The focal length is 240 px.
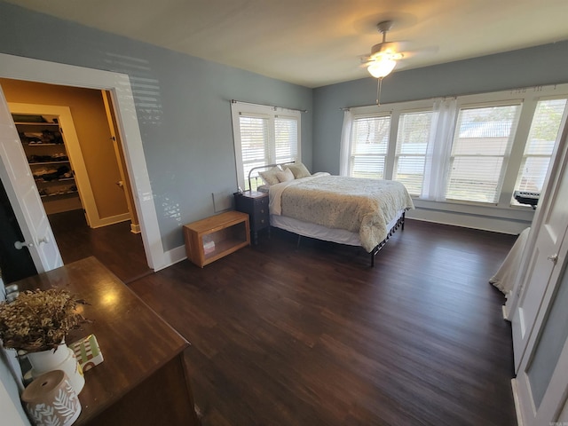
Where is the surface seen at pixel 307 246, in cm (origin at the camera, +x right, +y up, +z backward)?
(35, -49, -351)

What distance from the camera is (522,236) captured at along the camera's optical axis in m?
2.24

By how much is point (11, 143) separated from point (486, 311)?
3973mm

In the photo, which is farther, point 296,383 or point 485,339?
point 485,339

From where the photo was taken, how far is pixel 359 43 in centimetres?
271

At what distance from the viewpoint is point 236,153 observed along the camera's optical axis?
3.63m

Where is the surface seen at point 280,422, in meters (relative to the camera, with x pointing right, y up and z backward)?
(-0.02, -1.16, -1.31)

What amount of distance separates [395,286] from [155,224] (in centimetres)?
279

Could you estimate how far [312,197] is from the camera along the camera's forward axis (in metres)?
3.20

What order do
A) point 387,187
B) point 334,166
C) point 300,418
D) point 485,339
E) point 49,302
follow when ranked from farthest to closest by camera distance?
point 334,166 → point 387,187 → point 485,339 → point 300,418 → point 49,302

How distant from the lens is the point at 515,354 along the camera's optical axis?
5.25ft

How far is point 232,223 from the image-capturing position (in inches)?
127

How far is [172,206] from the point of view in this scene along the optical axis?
2.99m

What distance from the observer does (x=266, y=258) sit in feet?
10.4

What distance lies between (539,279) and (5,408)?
237 cm

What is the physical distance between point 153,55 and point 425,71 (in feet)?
12.9

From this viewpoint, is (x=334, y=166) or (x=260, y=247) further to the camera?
(x=334, y=166)

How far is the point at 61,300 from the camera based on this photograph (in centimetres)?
79

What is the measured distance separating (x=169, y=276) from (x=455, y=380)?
2.78 m

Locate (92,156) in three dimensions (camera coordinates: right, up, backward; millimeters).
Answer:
(-3422, 1008, -4250)

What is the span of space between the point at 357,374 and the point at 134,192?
2.73 metres

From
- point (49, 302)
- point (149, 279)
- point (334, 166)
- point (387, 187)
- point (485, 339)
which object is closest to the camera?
point (49, 302)

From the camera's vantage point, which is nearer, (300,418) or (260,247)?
(300,418)
